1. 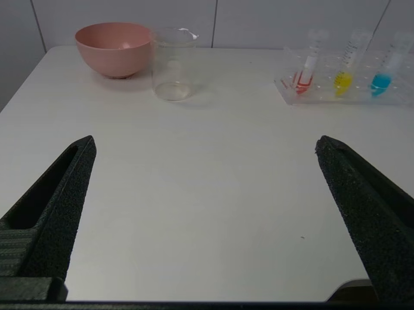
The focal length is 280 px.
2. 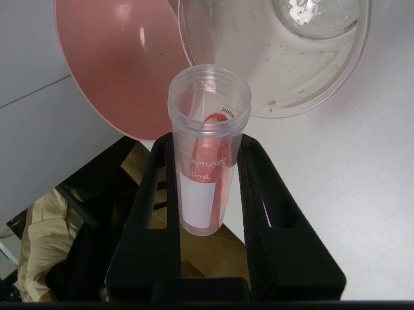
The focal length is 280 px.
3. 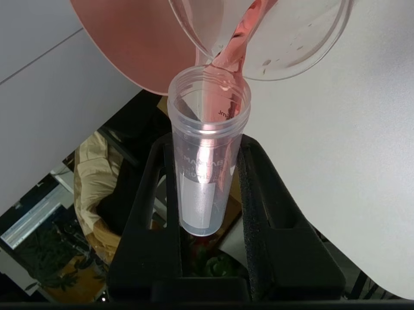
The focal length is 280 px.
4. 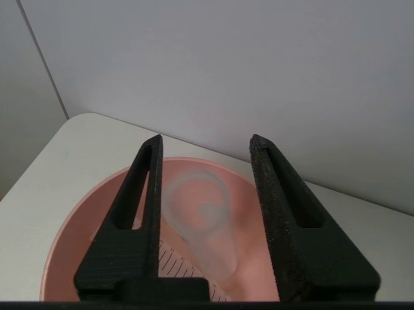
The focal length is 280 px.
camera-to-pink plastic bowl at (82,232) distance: 6.7 inches.
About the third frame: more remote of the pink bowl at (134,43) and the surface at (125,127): The surface at (125,127).
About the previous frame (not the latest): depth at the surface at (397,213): 11.7 inches.
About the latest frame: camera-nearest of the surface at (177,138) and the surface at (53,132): The surface at (177,138).
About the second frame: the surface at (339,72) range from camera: 4.5 inches.
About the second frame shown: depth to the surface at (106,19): 10.0 inches.
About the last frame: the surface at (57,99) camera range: 11.8 inches.
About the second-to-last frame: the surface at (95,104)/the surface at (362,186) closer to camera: The surface at (362,186).
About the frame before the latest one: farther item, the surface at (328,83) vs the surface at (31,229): The surface at (31,229).
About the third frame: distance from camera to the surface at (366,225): 13.5 inches.
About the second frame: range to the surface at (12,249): 106.5 inches.
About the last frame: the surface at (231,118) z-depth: 9.9 inches.
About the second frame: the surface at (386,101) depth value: 8.1 inches.
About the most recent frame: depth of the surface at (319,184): 11.5 inches.
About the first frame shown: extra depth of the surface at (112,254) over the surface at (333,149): 6.4 inches.
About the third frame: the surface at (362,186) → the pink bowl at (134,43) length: 10.9 inches.
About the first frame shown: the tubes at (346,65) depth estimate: 19.7 inches.
